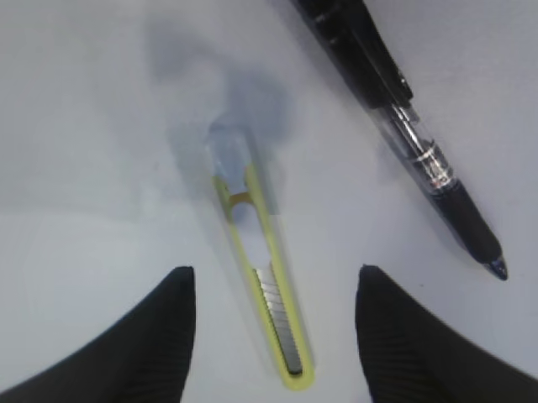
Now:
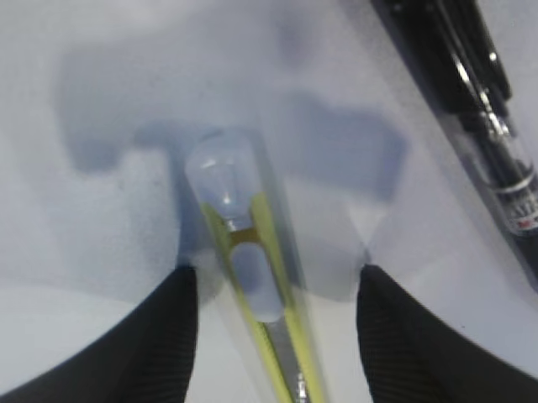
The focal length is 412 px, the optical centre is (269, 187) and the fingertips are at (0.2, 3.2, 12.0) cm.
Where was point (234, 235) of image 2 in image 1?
[234, 197]
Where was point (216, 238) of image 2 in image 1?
[220, 200]
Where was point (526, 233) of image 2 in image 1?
[438, 192]
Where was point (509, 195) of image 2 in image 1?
[420, 162]
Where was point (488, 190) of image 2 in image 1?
[408, 162]
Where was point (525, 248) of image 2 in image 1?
[442, 206]
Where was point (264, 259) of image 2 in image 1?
[255, 215]
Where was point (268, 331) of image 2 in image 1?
[259, 276]
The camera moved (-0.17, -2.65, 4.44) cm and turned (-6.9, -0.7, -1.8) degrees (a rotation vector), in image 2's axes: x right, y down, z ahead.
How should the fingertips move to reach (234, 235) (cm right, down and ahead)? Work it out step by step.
In image 1: (234, 197)
Lens distortion: small
Without the rotation = (234, 197) rotated by (6.9, 0.7, 1.8) degrees = (239, 146)
Shift in y = 146 - 235 = -89 px
Pixels from centre = 146 - 187 = -41 px
Depth = (focal length · move down - pixels from centre · move ahead) / shift = (412 · (-2.65) - (-41) · 4.44) / (-89) = (-1091.8 - (-182.04)) / (-89) = -909.76 / (-89) = 10.2 cm
Right of the camera = (x - centre x) · depth / focal length = (234 - 269) · 10.2 / 412 = -0.9 cm
Down from the camera = (y - centre y) · depth / focal length = (235 - 187) · 10.2 / 412 = 1.2 cm
Offset = (right, down, depth) - fingertips = (-0.9, 1.2, 10.2) - (0.2, 3.2, 12.0) = (-1.1, -2.0, -1.8) cm
Between the fingers? no
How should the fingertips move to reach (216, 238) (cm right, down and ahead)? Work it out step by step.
In image 1: (220, 200)
Lens distortion: small
Without the rotation = (220, 200) rotated by (6.9, 0.7, 1.8) degrees = (225, 149)
Shift in y = 149 - 238 = -89 px
Pixels from centre = 149 - 187 = -38 px
Depth = (focal length · move down - pixels from centre · move ahead) / shift = (412 · (-2.65) - (-38) · 4.44) / (-89) = (-1091.8 - (-168.72)) / (-89) = -923.08 / (-89) = 10.4 cm
Right of the camera = (x - centre x) · depth / focal length = (216 - 269) · 10.4 / 412 = -1.3 cm
Down from the camera = (y - centre y) · depth / focal length = (238 - 187) · 10.4 / 412 = 1.3 cm
Offset = (right, down, depth) - fingertips = (-1.3, 1.3, 10.4) - (0.2, 3.2, 12.0) = (-1.5, -1.9, -1.6) cm
Between the fingers? no
